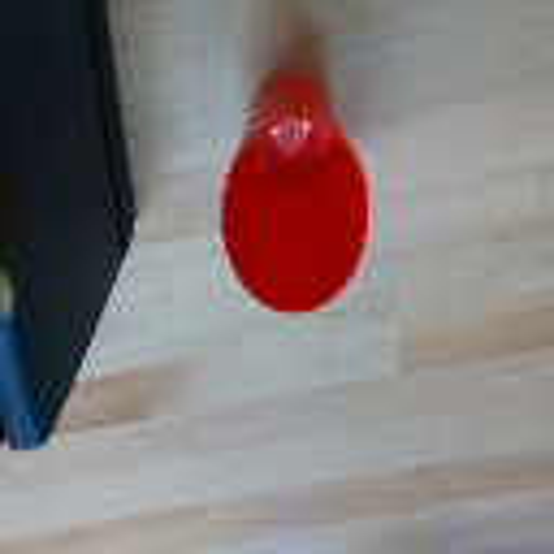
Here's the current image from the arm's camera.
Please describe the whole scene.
A red cup is on a light wooden surface made of strips in slightly different shades. On the left there is a large dark object, with a blue piece near its lower end.
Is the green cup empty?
The cup is red, not green; it looks empty.
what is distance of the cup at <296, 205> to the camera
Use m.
around 0.317 m
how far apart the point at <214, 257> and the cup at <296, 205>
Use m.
around 0.062 m
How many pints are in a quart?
2 pints
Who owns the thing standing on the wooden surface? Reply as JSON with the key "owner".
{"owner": "can't tell from the photo"}
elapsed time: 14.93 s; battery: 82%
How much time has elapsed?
14.93 s
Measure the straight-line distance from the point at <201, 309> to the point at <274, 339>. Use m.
around 0.052 m
